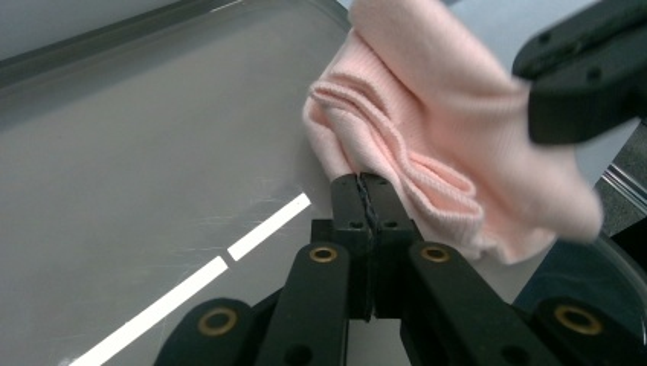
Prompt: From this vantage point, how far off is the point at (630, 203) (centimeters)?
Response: ~100.2 centimeters

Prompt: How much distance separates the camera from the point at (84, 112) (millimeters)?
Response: ~123 millimeters

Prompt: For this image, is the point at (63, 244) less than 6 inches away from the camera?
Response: yes

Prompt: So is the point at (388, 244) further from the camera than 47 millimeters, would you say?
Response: yes

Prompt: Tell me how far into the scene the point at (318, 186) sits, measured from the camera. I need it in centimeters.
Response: ~12.6 centimeters

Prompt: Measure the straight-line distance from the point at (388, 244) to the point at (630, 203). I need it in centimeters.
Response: ~131.1 centimeters

